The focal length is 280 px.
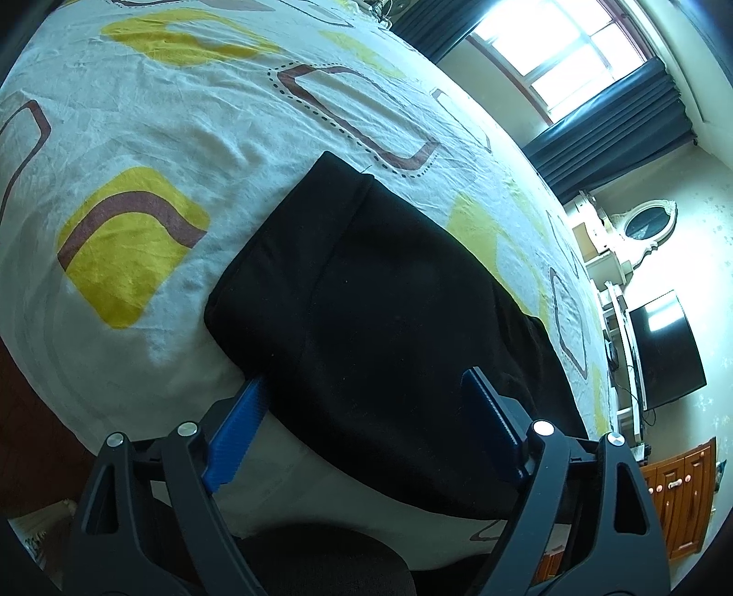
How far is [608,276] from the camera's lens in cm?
175.5

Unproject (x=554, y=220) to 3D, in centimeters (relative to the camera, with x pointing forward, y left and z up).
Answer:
(88.9, -72.6, 29.2)

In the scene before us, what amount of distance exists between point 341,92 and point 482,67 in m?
2.873

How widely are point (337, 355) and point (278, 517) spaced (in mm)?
99

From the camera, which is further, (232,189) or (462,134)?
(462,134)

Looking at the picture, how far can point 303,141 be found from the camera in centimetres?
20.6

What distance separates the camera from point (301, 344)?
12.0 cm

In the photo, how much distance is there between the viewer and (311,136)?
0.215m

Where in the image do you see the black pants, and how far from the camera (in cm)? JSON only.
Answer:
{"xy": [394, 298], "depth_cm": 17.0}

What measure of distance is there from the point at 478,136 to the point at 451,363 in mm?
706

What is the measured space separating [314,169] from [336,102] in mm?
174

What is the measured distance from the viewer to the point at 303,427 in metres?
0.116

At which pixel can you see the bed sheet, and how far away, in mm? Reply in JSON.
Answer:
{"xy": [192, 137], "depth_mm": 144}

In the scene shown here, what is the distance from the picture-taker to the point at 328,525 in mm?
126

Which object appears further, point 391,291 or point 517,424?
point 391,291

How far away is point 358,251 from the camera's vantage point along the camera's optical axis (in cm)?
16.9

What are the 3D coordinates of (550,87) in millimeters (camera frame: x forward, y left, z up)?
(1885, -1959, 2217)

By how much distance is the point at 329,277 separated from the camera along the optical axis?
6.07 inches

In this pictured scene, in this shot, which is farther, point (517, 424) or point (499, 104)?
point (499, 104)
